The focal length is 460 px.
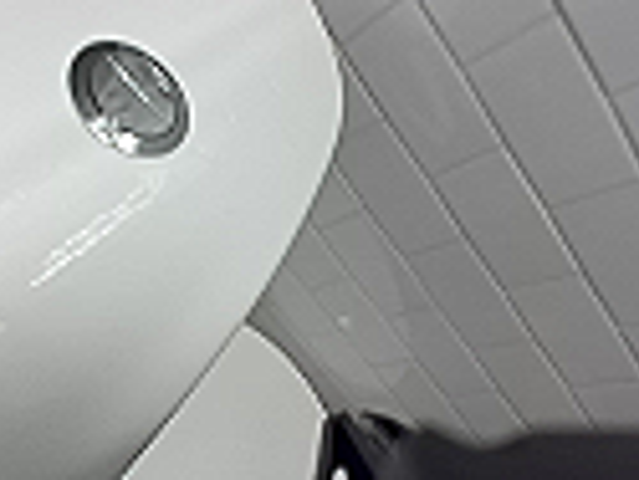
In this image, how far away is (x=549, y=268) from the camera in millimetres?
466

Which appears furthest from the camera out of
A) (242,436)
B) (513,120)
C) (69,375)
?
(242,436)

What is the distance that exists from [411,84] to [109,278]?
1.064 feet

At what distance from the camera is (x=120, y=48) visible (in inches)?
8.24

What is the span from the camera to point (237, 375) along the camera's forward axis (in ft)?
2.075

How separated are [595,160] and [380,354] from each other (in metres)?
0.370

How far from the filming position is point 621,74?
0.352 metres

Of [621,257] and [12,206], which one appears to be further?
[621,257]

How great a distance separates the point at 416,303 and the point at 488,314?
79 millimetres

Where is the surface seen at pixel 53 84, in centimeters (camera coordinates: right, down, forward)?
(-10.9, -6.4, 17.9)

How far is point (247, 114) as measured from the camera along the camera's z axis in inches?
10.14

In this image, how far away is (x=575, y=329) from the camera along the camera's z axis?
497 millimetres

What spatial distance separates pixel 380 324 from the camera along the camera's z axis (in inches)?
24.14

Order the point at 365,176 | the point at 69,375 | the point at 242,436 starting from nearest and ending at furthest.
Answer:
the point at 69,375 → the point at 365,176 → the point at 242,436

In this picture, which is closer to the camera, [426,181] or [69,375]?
[69,375]

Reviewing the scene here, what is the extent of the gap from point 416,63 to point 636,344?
1.142 feet

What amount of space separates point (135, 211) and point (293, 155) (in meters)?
0.118

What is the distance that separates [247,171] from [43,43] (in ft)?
0.359

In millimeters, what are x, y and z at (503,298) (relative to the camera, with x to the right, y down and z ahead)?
(194, 63, 509)

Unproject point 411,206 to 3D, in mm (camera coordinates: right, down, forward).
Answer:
(93, -34, 484)

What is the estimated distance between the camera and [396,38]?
39.4cm

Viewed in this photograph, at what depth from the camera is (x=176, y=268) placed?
0.196m

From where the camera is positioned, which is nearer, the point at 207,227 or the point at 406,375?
the point at 207,227
